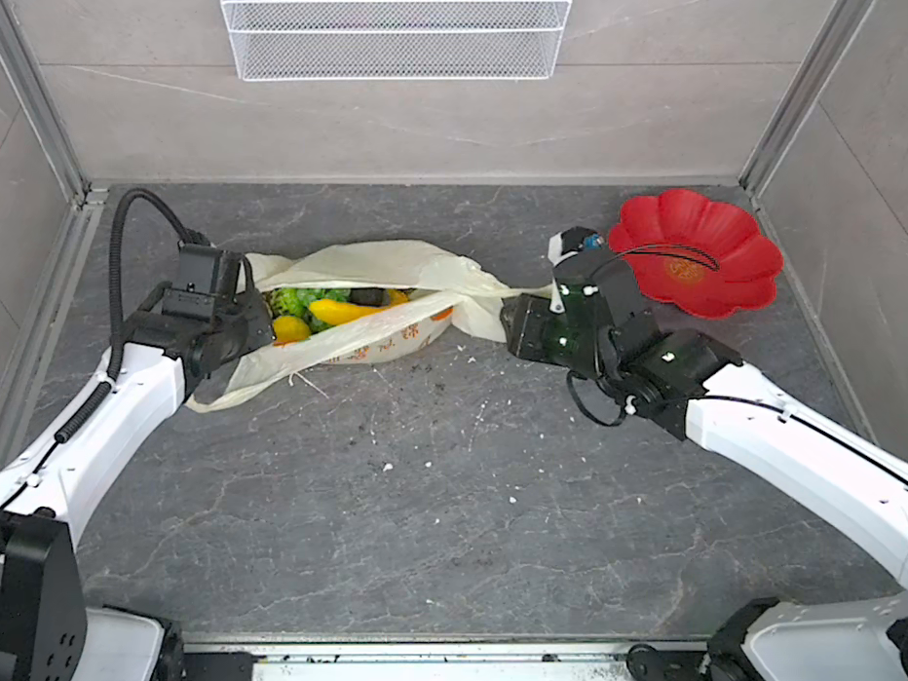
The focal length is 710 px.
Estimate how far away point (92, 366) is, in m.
1.009
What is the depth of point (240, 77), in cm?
96.0
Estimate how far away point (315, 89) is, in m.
1.132
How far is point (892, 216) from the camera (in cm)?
96.2
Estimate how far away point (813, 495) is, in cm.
49.8
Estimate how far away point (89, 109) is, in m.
1.150
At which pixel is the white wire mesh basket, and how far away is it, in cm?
(282, 25), 95.5 cm
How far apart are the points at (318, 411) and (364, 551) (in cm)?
19.1
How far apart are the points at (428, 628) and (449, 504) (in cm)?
14.2
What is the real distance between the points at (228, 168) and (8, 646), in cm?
91.3
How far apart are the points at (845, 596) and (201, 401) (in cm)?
77.2
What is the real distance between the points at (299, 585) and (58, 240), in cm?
73.0
